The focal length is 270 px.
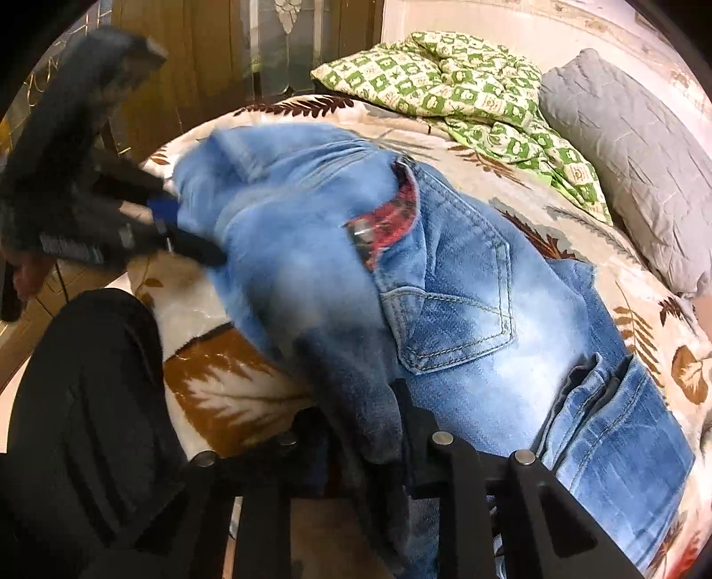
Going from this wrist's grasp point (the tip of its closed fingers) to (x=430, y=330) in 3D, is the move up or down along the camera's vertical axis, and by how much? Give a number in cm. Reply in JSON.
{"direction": "up", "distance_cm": 2.8}

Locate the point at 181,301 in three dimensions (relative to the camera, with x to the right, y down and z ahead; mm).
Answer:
(-129, -8, 167)

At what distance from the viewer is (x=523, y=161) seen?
1.135 feet

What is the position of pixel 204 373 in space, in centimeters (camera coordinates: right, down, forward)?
(-9.5, 3.6, 14.4)

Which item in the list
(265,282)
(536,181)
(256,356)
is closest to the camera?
(265,282)

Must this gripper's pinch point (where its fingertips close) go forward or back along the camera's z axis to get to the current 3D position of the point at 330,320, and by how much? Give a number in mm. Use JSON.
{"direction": "back", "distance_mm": 22}

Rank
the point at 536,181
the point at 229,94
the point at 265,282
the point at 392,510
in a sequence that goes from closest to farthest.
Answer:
1. the point at 392,510
2. the point at 265,282
3. the point at 536,181
4. the point at 229,94

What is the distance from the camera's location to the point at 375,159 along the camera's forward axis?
154 mm

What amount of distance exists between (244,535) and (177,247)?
13.2cm

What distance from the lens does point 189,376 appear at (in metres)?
0.144

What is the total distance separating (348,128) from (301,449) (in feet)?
1.477

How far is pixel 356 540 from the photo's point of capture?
9.6cm

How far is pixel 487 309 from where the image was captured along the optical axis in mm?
141

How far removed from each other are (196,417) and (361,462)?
0.359 feet

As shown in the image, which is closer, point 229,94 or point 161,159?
point 161,159

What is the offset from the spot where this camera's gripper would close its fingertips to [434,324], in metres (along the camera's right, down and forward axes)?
(0.037, -0.031, 0.006)

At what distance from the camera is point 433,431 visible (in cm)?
8.1

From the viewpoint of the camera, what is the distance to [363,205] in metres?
0.136

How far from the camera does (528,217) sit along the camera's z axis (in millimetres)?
268

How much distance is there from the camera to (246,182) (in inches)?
5.20

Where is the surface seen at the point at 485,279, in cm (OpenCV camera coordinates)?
(7.1, -2.0, 14.4)

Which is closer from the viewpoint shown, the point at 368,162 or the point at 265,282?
the point at 265,282

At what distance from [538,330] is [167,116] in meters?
1.021

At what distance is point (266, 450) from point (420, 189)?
0.159 metres

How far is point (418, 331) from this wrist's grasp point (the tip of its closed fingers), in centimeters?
3.9

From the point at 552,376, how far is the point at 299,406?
142 mm
